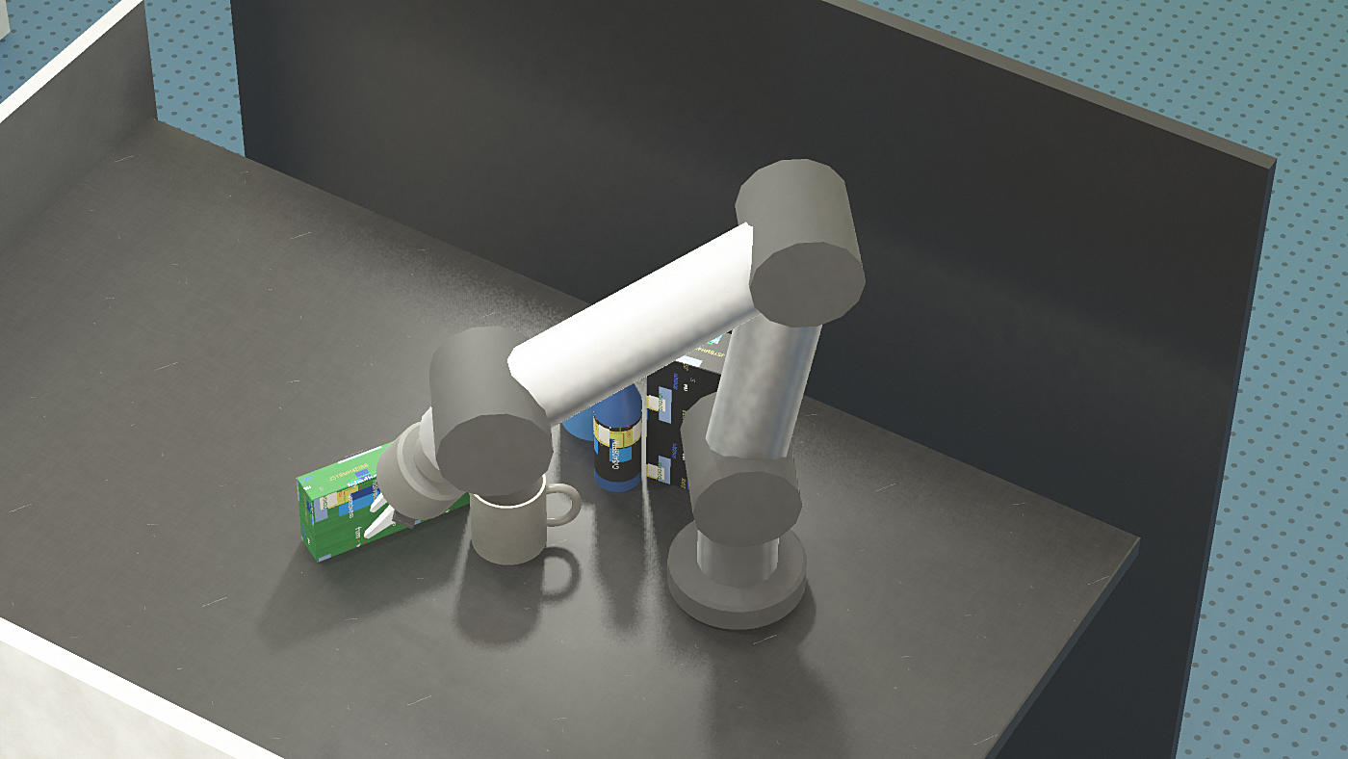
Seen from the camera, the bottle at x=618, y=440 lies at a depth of 375 cm.
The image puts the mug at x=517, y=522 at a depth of 369 cm.
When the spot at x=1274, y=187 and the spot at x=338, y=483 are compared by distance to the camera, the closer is the spot at x=338, y=483.
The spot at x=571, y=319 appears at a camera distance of 337 cm.
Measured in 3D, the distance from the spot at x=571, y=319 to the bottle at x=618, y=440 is 40 cm.
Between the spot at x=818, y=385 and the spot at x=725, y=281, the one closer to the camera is the spot at x=725, y=281.
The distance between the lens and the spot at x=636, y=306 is 335 cm.
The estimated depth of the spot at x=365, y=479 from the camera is 369 cm.
